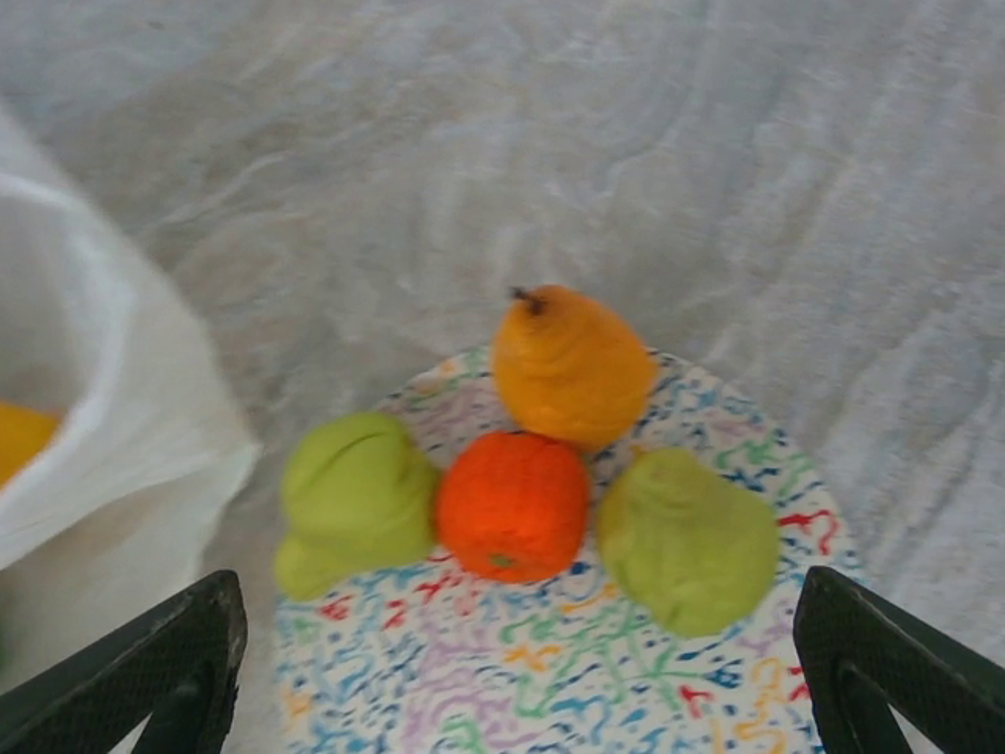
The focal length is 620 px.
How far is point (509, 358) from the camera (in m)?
0.240
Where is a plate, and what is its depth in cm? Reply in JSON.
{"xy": [420, 658], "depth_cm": 27.0}
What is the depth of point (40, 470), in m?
0.174
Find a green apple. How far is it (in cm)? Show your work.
Position in the image: (361, 483)
Edge pixels: (353, 573), (364, 412)
Apparent span = sqrt((364 - 353)^2 + (573 - 412)^2) = 161 px
True span ≈ 6.5 cm
Depth = focal length * true span / apparent span = 620 * 6.5 / 161 = 25.0 cm
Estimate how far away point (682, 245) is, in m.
0.322
